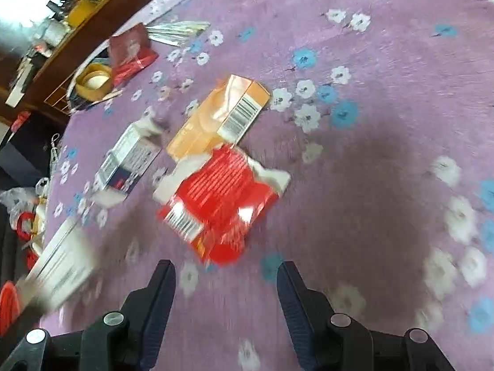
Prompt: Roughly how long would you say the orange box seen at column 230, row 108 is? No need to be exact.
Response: approx. 8 cm

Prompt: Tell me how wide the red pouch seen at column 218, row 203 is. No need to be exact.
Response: approx. 8 cm

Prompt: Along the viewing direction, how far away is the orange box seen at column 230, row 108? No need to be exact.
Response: approx. 23 cm

